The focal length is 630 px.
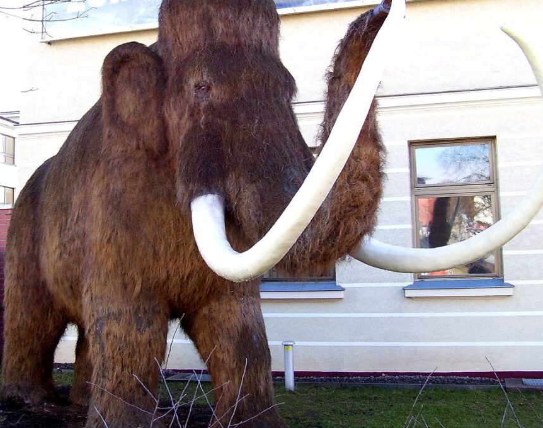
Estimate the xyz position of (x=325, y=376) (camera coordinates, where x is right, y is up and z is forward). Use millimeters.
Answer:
(660, -1997, 7775)

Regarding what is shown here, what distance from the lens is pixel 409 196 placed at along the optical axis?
25.6 feet

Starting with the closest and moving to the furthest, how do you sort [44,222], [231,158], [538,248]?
[231,158]
[44,222]
[538,248]

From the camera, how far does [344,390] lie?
6.82 meters

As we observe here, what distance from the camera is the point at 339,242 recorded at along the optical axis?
2554 millimetres

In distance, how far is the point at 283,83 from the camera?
326 cm

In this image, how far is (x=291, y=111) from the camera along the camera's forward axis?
3.28m

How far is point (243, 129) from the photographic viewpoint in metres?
3.03

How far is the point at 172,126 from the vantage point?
3.34 m

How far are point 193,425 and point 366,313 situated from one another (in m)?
4.03

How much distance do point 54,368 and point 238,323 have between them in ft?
18.5

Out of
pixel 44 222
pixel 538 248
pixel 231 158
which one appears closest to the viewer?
pixel 231 158

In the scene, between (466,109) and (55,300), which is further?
(466,109)

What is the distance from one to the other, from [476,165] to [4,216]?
6503 mm

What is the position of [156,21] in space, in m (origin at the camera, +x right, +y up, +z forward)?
(-1.65, 2.78, 9.01)

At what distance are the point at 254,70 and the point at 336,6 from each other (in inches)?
213

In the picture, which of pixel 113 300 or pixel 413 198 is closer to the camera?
pixel 113 300

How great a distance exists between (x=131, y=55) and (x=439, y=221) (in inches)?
217

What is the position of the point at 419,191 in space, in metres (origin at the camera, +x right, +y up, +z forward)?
(1.89, 0.29, 8.04)

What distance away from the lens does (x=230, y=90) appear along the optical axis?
3149 mm

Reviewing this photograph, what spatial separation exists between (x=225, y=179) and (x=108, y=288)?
100 cm

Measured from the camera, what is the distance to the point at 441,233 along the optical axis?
8017mm

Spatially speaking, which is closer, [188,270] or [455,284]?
[188,270]
